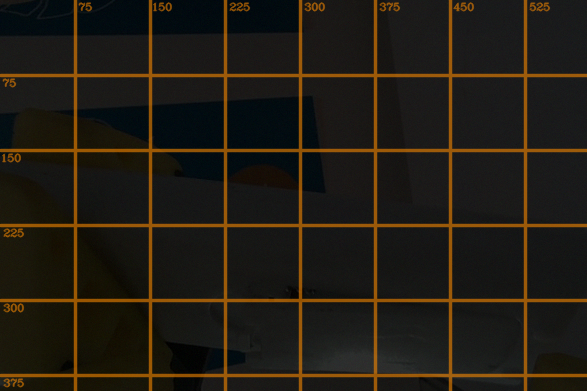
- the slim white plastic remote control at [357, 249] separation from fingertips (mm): 27
